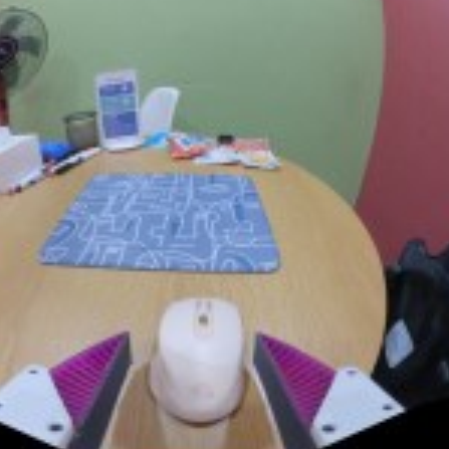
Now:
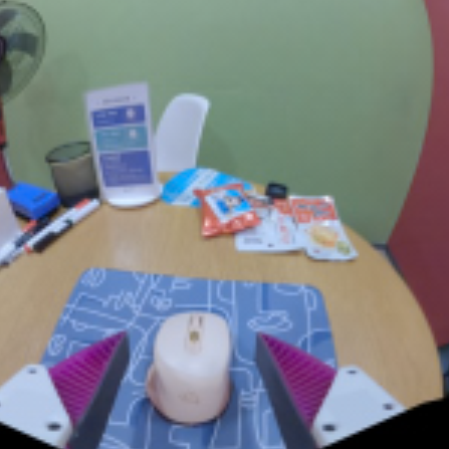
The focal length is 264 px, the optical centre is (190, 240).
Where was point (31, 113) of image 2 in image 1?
[27, 108]
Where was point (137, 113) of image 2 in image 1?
[129, 87]
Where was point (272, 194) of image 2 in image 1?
[222, 141]
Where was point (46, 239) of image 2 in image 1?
[64, 167]
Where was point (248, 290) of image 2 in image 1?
[201, 177]
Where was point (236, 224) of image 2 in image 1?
[194, 151]
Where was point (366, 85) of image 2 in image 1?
[317, 73]
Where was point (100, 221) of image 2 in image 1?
[101, 159]
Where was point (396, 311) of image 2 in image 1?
[313, 193]
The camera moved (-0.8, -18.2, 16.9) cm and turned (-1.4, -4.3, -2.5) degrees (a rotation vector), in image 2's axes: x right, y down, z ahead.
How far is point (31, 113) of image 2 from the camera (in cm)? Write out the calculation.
In image 1: (27, 108)
Lens distortion: too large to triangulate
Depth by eye ≈ 106.9 cm
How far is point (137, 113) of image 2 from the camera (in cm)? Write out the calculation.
In image 1: (129, 87)
Lens distortion: too large to triangulate
Depth by eye ≈ 36.0 cm
